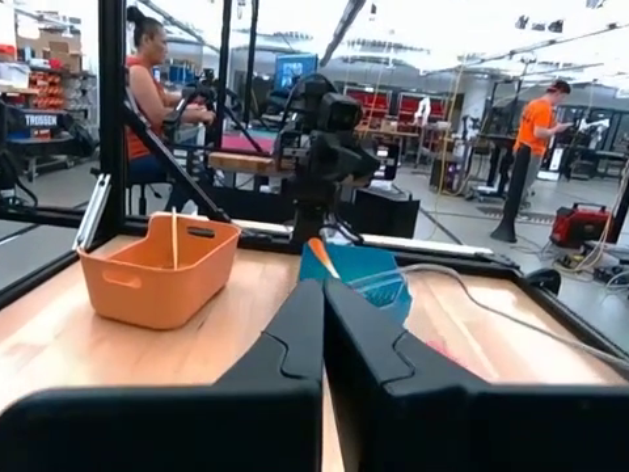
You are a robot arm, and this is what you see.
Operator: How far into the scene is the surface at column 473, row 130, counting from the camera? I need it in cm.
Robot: It's roughly 490.3 centimeters from the lens.
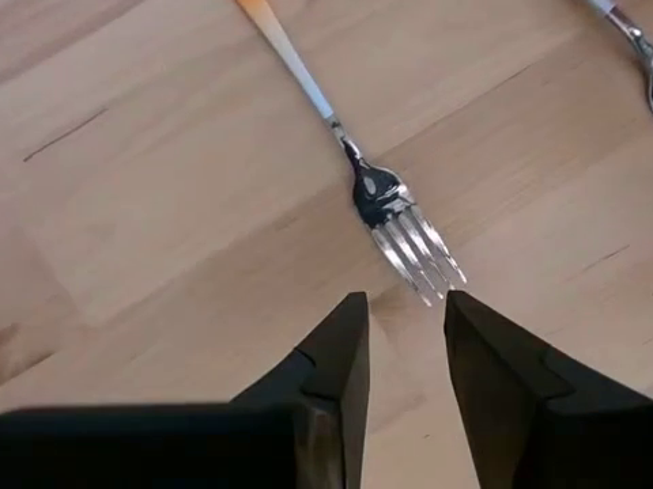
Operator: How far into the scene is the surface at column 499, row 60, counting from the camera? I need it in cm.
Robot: It's roughly 17.0 centimeters from the lens.
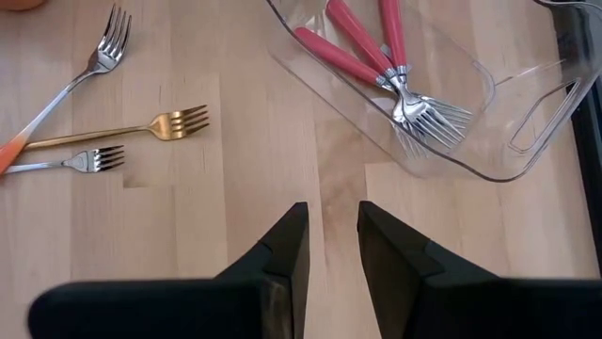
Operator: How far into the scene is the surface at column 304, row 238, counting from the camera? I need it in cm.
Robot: It's roughly 8.3 centimeters from the lens.
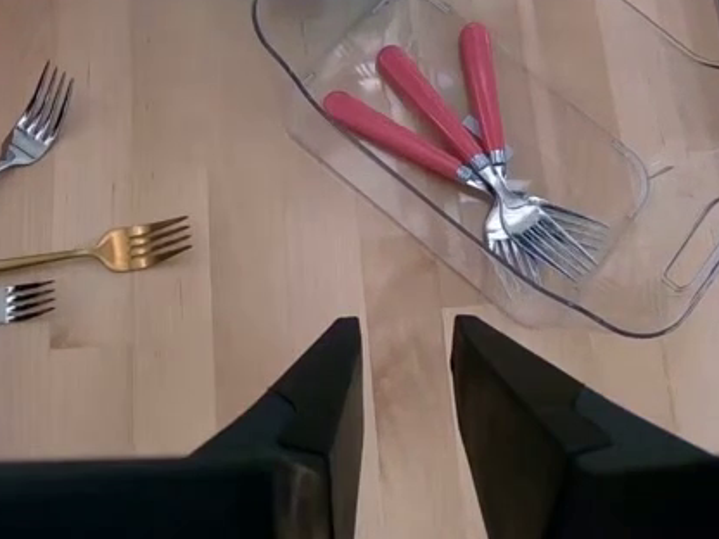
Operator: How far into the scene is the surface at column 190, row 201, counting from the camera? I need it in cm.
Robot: It's roughly 34.7 centimeters from the lens.
